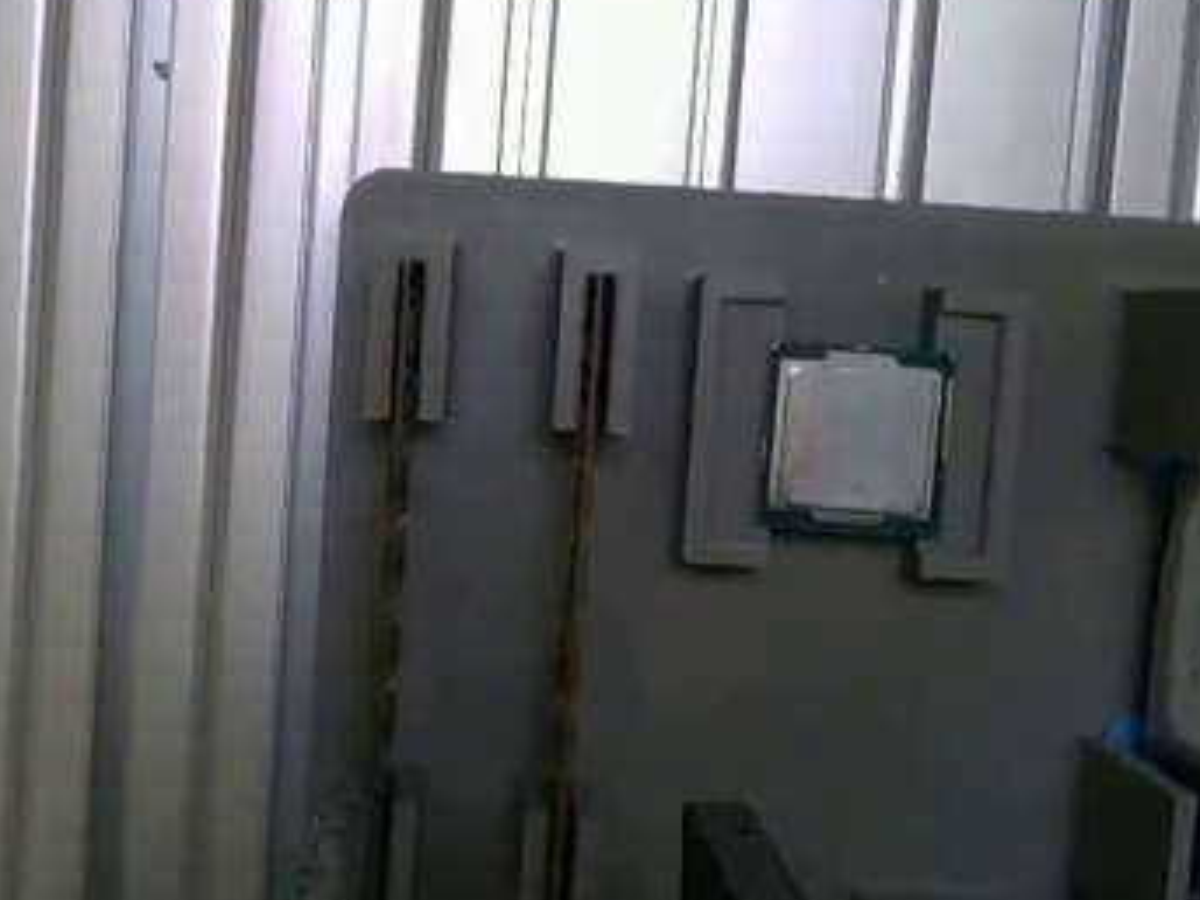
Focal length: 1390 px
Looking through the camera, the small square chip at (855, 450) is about 10.6 inches away.
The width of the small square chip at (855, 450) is 1.3 inches.
